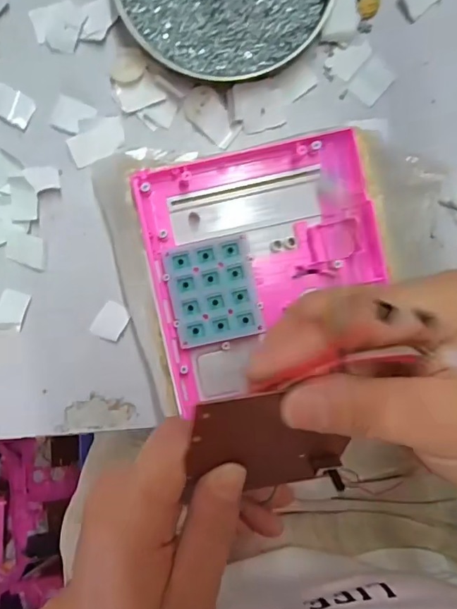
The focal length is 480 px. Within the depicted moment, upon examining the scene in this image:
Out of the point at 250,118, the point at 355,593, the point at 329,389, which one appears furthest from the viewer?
the point at 250,118

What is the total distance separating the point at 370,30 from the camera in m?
0.326

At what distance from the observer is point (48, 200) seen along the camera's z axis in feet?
1.004

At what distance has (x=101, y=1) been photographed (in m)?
0.303

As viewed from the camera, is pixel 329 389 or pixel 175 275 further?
pixel 175 275

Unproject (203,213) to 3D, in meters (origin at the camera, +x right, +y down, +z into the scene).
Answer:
(-0.016, -0.055, 0.290)

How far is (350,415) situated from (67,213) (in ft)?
0.751

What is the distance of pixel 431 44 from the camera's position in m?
0.334

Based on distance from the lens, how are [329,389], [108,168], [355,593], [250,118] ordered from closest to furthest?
1. [329,389]
2. [355,593]
3. [108,168]
4. [250,118]

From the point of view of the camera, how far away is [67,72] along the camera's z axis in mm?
304

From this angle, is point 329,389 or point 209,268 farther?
point 209,268

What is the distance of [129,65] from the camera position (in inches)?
12.03

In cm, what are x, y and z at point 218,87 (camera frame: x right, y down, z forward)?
(-0.8, -13.9, 31.0)

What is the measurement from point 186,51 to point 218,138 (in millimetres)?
56

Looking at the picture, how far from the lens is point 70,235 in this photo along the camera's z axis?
0.310m

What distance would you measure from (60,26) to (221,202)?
0.156 m

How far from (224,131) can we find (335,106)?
0.249 ft

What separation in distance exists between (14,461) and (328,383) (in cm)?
82.7

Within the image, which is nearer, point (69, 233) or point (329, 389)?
point (329, 389)

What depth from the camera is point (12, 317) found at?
1.002 feet

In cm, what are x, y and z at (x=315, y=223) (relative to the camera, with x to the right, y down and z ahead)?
(5.1, -4.9, 29.4)

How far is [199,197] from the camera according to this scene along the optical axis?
0.290m

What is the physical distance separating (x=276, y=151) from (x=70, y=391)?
0.204 meters
